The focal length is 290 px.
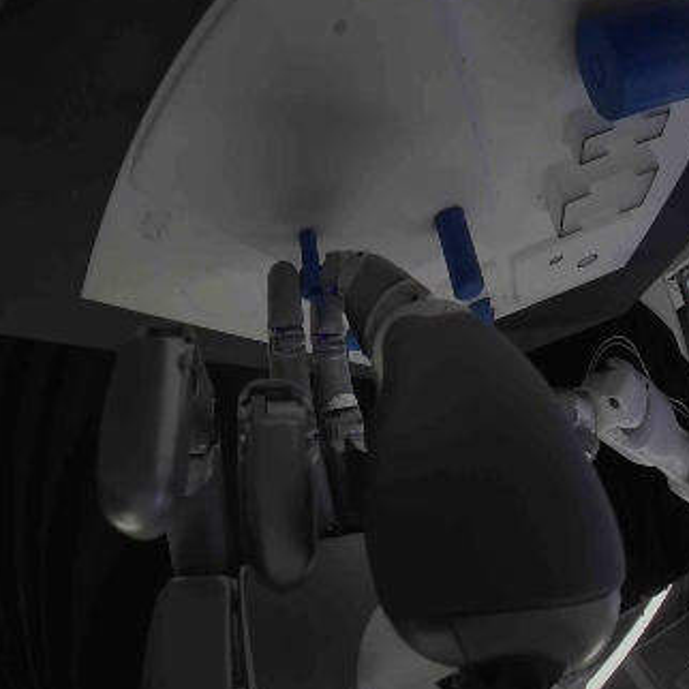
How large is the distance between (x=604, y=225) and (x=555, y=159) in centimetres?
10.3

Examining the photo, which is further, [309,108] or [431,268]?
[431,268]

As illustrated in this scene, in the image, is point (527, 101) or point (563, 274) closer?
point (527, 101)

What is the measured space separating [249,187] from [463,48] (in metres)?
0.09

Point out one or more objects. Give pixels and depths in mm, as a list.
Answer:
- small blue peg [458, 253]: 125 mm

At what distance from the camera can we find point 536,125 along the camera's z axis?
0.325ft

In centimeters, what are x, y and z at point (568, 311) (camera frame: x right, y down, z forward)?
(38.5, -5.1, 40.2)

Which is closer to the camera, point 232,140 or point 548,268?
point 232,140

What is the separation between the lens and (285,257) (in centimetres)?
14.3

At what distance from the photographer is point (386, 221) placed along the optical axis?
0.13m

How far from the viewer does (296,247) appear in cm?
13.8

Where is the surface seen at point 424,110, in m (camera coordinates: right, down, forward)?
(0.025, -0.064, 0.083)

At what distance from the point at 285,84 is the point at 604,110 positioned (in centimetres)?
11.0

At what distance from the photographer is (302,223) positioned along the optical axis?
12.4 cm

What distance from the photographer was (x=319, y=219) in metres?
0.12

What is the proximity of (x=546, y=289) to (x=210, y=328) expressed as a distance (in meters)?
0.34

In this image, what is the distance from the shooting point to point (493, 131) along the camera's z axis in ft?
0.34

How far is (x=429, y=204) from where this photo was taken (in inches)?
4.98
